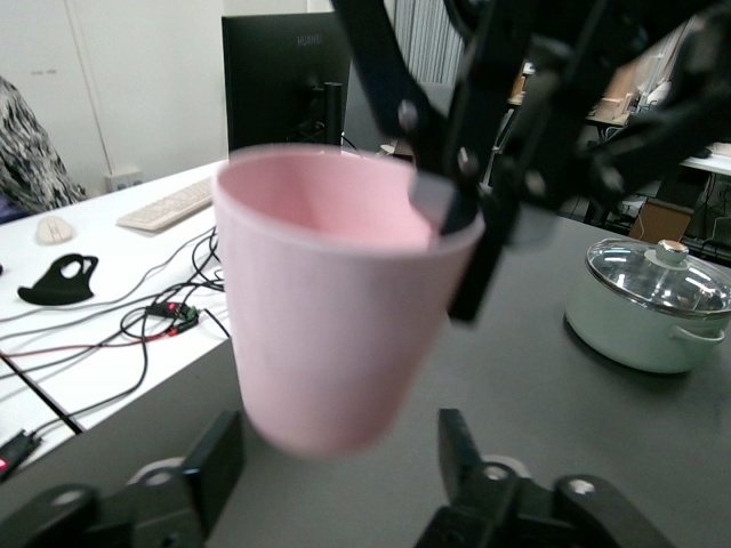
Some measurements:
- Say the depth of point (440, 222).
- It's about 159 millimetres away.
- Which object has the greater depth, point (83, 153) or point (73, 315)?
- Point (83, 153).
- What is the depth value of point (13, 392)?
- Its depth is about 630 millimetres.
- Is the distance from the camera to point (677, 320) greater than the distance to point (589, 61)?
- Yes.
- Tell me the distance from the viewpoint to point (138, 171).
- Approximately 2287 millimetres.
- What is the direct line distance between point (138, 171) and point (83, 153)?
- My estimate is 275 millimetres.
